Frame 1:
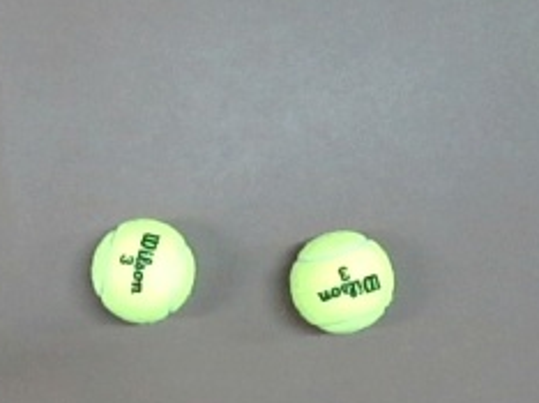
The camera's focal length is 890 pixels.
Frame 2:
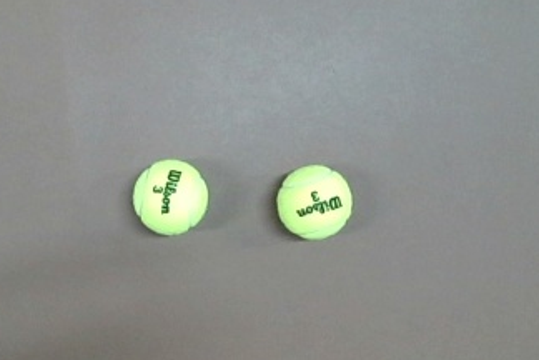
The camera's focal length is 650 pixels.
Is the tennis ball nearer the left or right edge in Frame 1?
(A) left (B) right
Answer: (A)
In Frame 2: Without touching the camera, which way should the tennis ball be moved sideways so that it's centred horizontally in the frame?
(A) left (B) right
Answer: (B)
